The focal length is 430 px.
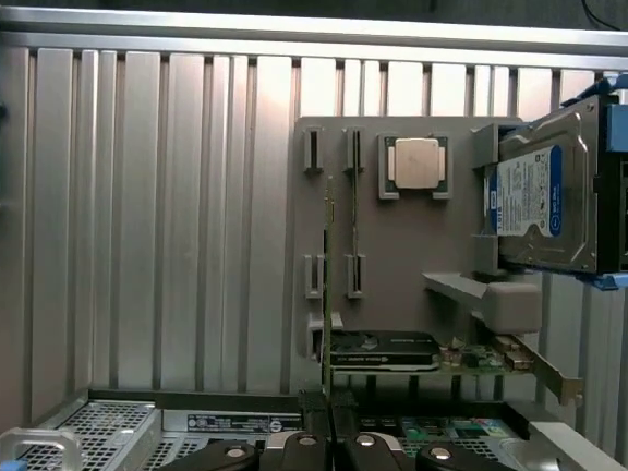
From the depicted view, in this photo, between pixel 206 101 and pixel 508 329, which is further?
pixel 206 101

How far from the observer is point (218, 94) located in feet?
1.279

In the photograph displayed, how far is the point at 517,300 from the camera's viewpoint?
9.98 inches

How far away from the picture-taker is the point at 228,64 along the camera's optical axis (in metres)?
0.391

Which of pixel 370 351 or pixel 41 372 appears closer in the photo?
pixel 370 351

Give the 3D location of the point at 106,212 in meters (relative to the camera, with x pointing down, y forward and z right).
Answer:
(-0.021, 0.386, -0.189)

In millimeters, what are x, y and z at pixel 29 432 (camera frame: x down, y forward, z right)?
(121, 254, -174)

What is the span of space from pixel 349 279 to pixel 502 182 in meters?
0.148

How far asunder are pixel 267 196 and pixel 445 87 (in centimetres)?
19.1

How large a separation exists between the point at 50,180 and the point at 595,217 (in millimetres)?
424

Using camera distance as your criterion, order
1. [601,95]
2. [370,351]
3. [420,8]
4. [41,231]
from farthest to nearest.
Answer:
[420,8], [41,231], [370,351], [601,95]

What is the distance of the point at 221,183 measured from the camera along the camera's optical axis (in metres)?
0.390

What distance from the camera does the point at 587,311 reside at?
0.402m

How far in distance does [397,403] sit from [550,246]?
195 mm

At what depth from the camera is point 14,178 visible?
38.1cm

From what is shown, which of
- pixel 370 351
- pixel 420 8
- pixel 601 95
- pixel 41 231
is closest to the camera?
pixel 601 95

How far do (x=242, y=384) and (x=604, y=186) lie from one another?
317 millimetres

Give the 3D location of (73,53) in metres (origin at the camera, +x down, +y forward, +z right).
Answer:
(-0.166, 0.387, -0.219)

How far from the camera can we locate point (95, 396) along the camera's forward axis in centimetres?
38.1

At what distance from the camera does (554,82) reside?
0.404 m

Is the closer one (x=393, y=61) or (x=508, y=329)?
(x=508, y=329)

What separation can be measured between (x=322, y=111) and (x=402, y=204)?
11.1cm

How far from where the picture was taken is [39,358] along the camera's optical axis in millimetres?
383
